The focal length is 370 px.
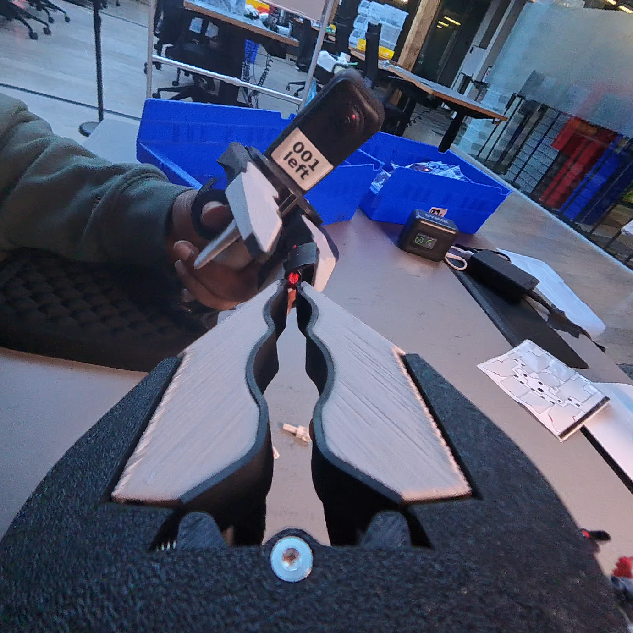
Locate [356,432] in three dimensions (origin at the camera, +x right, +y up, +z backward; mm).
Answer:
(8, -24, -76)

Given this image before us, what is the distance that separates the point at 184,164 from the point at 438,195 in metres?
0.434

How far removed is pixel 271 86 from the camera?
411.2 cm

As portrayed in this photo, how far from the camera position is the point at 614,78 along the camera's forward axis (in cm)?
402.2

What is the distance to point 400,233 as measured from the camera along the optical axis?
2.051ft

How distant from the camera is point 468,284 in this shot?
0.594 m

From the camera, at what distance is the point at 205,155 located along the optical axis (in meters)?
0.569

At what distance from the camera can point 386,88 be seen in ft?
11.348

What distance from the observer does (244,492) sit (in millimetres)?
69

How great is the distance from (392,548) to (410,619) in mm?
10

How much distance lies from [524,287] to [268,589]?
0.635m

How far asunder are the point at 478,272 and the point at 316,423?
61.4 cm

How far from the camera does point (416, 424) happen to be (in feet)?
0.256

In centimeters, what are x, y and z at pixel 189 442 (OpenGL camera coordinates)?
(-2.5, -2.5, -7.1)

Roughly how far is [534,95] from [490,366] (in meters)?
5.856

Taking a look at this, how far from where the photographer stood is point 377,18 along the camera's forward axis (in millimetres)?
4947

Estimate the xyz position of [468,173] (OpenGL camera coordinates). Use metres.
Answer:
(0.323, 0.305, -0.817)
